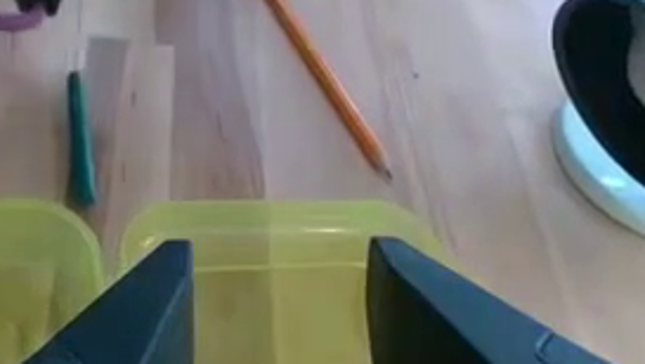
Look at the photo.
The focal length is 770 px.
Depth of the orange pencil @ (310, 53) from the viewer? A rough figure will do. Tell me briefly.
0.41 m or so.

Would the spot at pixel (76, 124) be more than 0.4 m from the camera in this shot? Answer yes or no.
No.

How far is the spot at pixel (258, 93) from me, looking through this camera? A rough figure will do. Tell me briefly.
About 0.38 m.

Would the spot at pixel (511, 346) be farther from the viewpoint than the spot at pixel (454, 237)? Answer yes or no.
No.

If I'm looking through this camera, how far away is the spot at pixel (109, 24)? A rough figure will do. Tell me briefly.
Looks like 0.38 m.

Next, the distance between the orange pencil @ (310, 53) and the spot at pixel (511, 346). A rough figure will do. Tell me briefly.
About 0.34 m apart.

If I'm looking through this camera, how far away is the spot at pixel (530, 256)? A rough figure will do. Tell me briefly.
0.37 m from the camera.

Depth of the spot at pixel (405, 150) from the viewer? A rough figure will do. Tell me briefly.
Estimated at 0.39 m.

